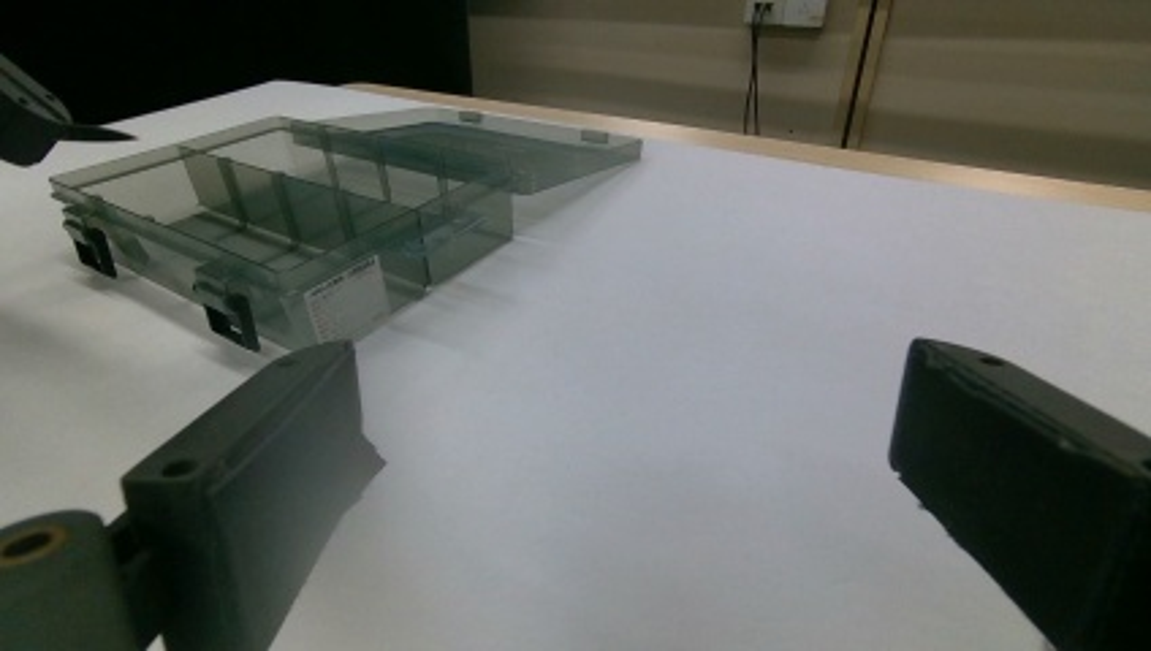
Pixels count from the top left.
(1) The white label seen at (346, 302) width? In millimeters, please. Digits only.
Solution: 32
